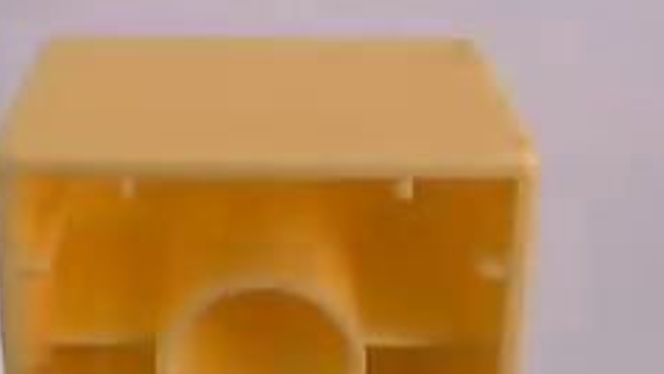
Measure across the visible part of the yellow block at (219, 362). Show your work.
True size ≈ 3.2 cm
Edge pixels: (4, 362), (520, 362)
Size in the image = 520 - 4 = 516 px
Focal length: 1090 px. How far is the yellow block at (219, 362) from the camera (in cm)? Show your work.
Distance = focal length × true size / size in the image = 1090 × 3.2 / 516 = 6.8 cm
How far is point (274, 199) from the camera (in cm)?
6.6
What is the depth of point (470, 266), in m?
0.067
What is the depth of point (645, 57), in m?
0.430
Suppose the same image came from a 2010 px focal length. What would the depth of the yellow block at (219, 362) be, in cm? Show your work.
Distance = focal length × true size / size in the image = 2010 × 3.2 / 516 = 12.5 cm
